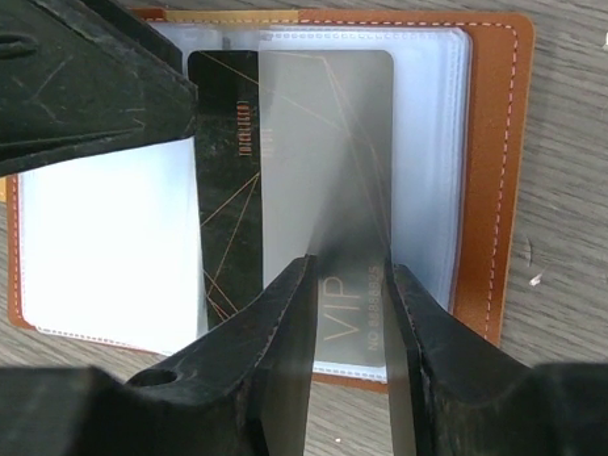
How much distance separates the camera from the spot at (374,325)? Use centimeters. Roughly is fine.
16 cm
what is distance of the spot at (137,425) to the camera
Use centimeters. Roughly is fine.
4 cm
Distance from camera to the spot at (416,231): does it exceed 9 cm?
yes
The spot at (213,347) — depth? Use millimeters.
91 mm
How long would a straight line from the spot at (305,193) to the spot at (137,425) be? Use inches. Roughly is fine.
4 in
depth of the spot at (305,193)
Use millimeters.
149 mm
